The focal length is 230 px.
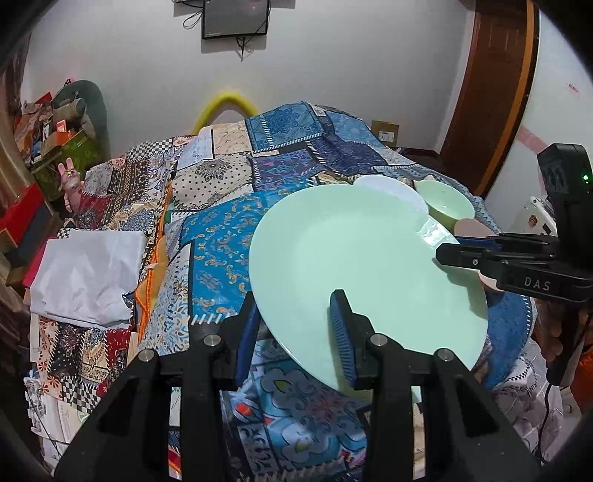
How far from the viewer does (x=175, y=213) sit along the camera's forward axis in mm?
510

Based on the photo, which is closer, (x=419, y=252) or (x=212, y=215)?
(x=419, y=252)

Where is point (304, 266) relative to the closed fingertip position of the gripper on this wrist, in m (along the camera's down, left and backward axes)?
(-0.019, -0.004, -0.010)

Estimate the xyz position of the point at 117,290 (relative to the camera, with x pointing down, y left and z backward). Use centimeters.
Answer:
(12.3, 44.2, -42.0)

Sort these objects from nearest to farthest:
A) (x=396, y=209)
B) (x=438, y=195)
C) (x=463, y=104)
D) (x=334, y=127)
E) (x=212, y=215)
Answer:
(x=396, y=209) → (x=212, y=215) → (x=438, y=195) → (x=334, y=127) → (x=463, y=104)

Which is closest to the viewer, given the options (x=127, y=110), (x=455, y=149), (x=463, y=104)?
(x=127, y=110)

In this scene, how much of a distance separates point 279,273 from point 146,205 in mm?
692

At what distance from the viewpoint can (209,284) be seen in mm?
284

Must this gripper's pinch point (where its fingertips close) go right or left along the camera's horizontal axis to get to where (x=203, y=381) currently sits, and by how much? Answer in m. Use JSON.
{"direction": "left", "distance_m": 0.029}

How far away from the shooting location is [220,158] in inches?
25.18

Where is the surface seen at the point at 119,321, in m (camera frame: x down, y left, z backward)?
(0.188, 0.412, -0.383)

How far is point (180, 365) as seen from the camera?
0.216ft

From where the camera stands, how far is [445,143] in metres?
1.909

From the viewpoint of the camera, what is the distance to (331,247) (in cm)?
15.7

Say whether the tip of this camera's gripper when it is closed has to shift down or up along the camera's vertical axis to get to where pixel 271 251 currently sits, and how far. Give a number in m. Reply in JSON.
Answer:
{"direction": "up", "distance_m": 0.028}

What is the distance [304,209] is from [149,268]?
0.358 meters

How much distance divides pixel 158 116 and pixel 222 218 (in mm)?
1399

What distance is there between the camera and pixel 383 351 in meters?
0.070

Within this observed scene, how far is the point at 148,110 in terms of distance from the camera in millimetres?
1110

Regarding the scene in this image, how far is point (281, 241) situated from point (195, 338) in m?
0.181

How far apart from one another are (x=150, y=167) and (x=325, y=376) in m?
0.974

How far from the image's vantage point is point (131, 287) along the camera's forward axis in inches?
17.03

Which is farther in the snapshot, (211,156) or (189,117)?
(189,117)

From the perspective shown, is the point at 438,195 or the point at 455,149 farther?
the point at 455,149

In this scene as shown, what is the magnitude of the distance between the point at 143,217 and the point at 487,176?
1768 mm

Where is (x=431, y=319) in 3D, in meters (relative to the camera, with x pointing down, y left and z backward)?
(0.056, -0.094, -0.134)

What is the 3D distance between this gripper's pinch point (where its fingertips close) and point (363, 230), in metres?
0.082
